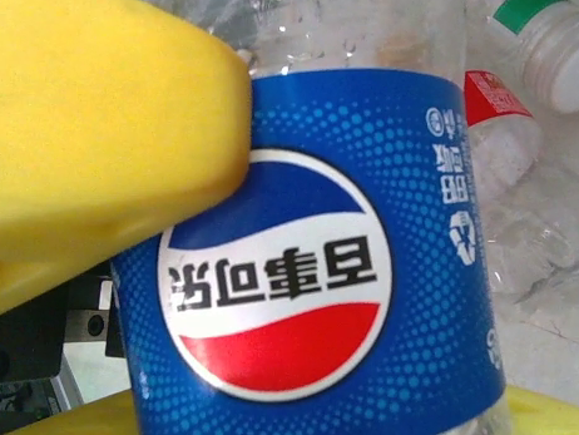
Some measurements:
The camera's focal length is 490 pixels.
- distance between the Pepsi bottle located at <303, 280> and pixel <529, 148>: 6.3 inches.
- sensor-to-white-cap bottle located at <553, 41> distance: 7.8 inches.
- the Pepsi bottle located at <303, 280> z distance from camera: 2.2 inches.
